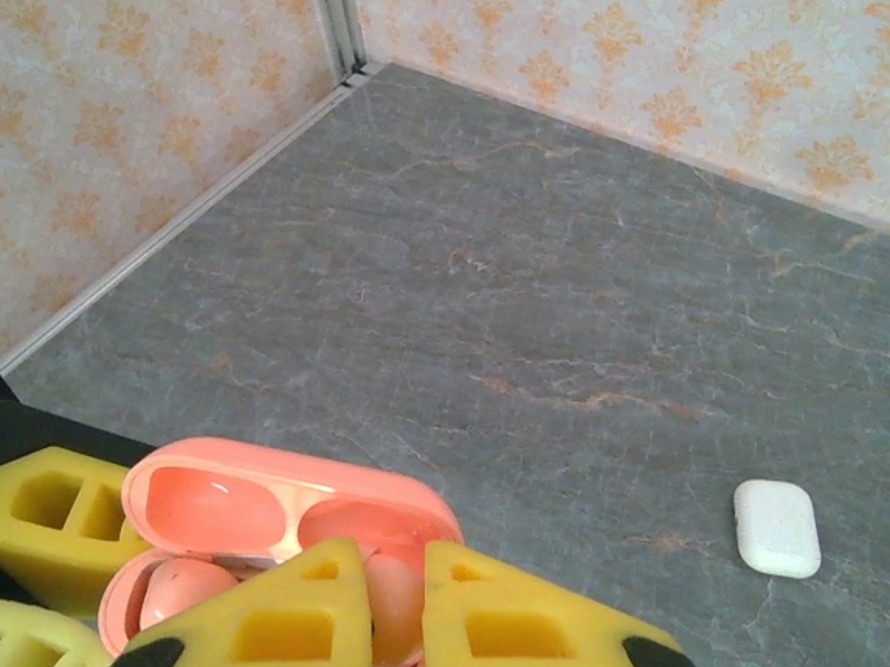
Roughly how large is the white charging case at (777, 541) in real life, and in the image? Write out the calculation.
Physical span ≈ 5.8 cm
Endpoints: (777, 481), (777, 576)
Span in the image = 576 - 481 = 95 px
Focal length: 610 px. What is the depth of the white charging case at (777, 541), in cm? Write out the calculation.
Distance = focal length * physical span / span in the image = 610 * 5.8 / 95 = 37.2 cm
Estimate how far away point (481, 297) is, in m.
0.534
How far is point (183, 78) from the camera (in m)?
0.663
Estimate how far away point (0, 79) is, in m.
0.533
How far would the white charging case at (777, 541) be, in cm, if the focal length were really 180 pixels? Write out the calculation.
Distance = focal length * physical span / span in the image = 180 * 5.8 / 95 = 11.0 cm
